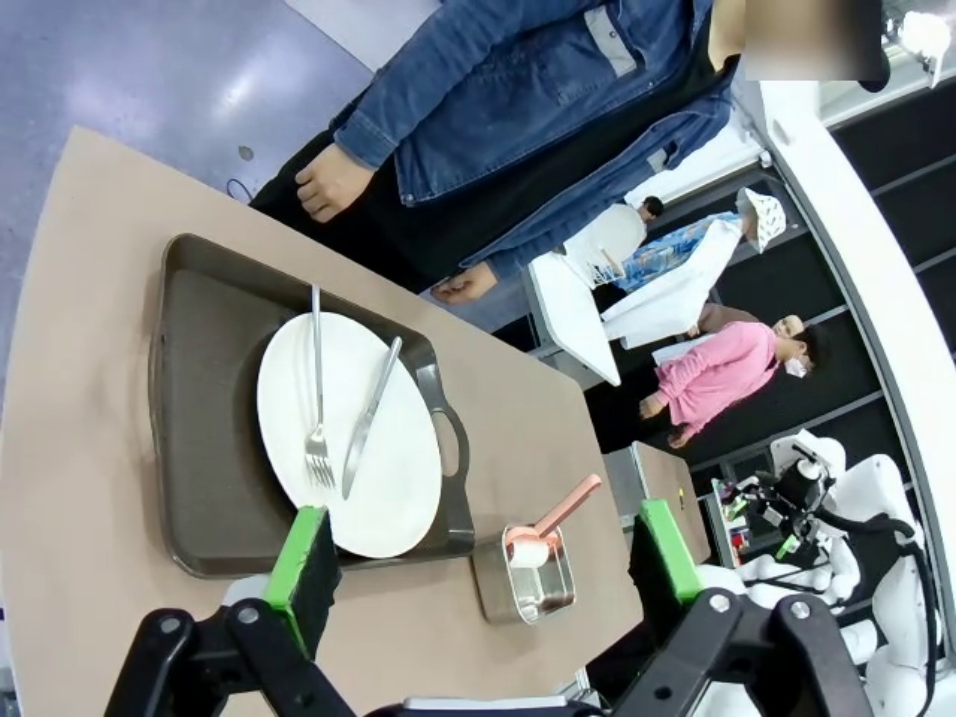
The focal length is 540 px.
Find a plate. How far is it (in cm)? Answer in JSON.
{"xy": [386, 516], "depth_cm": 52.2}
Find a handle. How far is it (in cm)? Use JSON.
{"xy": [592, 481], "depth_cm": 66.6}
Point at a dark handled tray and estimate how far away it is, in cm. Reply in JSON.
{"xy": [227, 511], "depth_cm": 38.4}
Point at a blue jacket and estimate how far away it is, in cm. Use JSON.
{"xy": [496, 78], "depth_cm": 61.0}
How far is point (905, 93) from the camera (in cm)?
310.8
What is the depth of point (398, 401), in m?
0.610
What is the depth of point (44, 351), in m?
0.290
